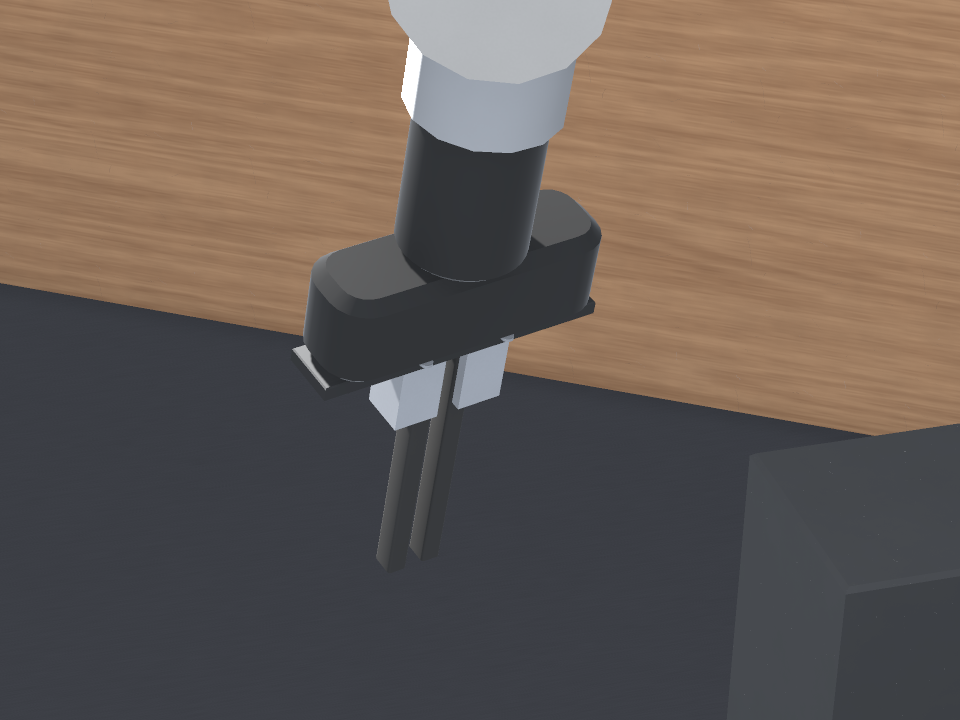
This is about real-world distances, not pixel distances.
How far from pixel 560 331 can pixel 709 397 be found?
19.3 centimetres

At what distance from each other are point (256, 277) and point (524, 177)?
111.55 inches

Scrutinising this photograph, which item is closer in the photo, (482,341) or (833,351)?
(482,341)

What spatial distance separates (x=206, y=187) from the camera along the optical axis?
12.619ft

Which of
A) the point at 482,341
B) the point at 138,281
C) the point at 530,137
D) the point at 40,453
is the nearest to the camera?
the point at 530,137

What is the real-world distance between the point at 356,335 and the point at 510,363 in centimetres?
276.2

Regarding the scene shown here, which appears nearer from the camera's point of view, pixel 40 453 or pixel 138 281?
pixel 40 453

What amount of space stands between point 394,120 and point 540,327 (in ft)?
8.509

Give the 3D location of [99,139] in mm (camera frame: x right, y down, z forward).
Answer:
(-457, -265, 3855)

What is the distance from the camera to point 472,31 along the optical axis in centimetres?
100.4

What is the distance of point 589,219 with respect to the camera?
113.3cm

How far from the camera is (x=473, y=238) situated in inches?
42.61

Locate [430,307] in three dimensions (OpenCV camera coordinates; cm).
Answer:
(-1.7, -1.8, 109.7)

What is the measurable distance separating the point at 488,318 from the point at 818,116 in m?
2.495

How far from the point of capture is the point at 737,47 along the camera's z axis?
3.559 metres

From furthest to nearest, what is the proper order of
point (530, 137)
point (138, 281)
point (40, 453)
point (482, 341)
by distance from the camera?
point (138, 281) → point (40, 453) → point (482, 341) → point (530, 137)

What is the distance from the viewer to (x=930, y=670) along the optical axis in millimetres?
2470

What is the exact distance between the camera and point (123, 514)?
3.573m

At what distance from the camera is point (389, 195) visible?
3.780 metres

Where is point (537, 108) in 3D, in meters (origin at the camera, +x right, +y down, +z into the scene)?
(0.019, -0.082, 1.046)

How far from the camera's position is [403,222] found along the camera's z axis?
109.5 cm

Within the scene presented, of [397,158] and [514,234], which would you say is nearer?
[514,234]

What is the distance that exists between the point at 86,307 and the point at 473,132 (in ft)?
9.679
